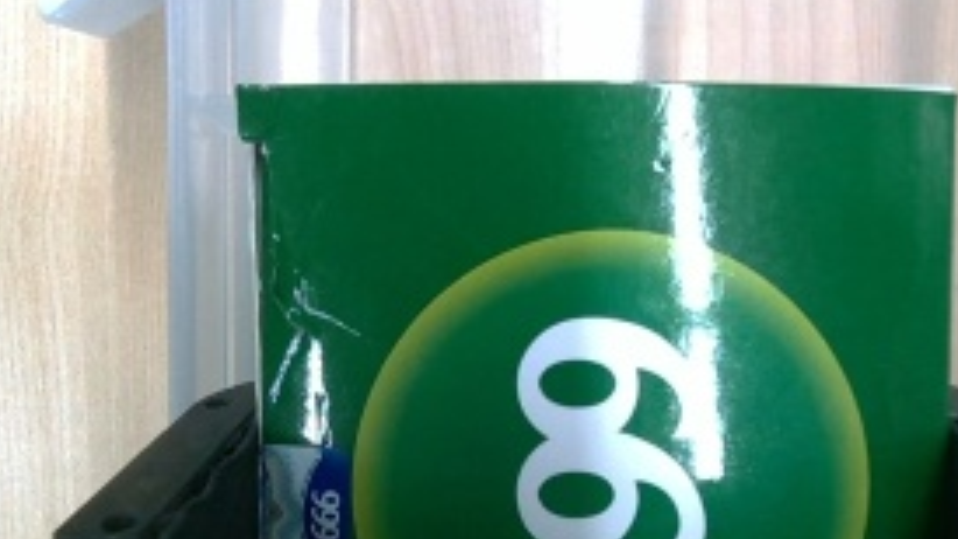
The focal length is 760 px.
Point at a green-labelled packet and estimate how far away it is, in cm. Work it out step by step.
Location: (606, 278)
Opposite edges: (263, 437), (942, 437)
Span in pixels = 942 − 263 = 679 px
Physical span ≈ 7.3 cm
Distance = focal length × physical span ÷ span in pixels = 760 × 7.3 ÷ 679 = 8.2 cm
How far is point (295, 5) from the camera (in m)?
0.19
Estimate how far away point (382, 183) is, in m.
0.08
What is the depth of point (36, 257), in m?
0.18
